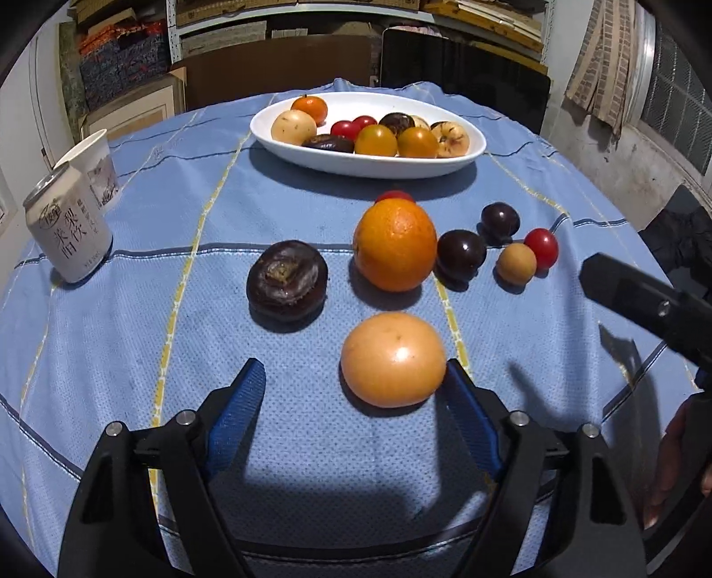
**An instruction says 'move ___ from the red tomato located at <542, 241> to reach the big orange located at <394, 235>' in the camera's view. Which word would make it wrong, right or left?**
right

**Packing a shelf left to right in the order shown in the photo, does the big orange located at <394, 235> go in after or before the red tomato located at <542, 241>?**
before

